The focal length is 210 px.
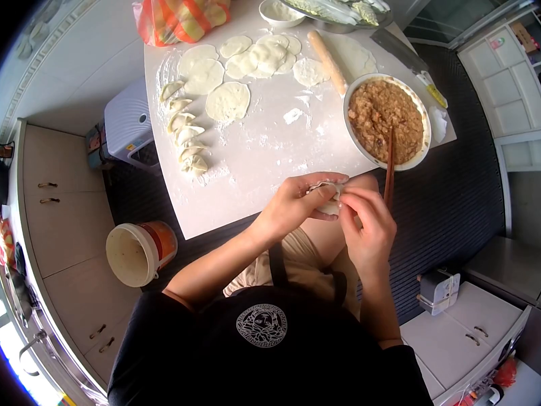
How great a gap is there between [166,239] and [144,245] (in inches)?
7.94

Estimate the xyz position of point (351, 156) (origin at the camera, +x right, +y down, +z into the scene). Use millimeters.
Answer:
(179, -104, 430)

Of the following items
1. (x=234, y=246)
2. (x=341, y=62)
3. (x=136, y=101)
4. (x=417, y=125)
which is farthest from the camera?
(x=136, y=101)

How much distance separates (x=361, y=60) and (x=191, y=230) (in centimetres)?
59.7

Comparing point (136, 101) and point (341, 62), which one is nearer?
point (341, 62)

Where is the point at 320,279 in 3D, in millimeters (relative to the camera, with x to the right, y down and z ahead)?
(105, 163, 413)

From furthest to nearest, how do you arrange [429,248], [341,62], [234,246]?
[429,248] > [341,62] > [234,246]

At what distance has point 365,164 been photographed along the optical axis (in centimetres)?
43.1

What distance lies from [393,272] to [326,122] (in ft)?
3.453

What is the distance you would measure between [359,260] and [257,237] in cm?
13.9

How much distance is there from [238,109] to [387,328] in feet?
1.738

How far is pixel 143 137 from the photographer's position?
2.236 feet

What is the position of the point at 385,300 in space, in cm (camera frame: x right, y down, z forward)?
(18.1, 15.7, 27.1)

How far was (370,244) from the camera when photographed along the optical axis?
0.766 feet

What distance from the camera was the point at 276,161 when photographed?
43.4 cm

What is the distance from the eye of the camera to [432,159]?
1.091 metres

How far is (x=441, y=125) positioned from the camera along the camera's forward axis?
0.381 meters

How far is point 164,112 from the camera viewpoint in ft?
1.424

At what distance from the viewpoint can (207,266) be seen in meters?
0.285

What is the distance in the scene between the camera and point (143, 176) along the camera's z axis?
111.5 centimetres

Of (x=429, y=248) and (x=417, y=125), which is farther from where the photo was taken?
(x=429, y=248)

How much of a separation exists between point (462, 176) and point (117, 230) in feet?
7.404

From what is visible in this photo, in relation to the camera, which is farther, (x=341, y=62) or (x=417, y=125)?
(x=341, y=62)
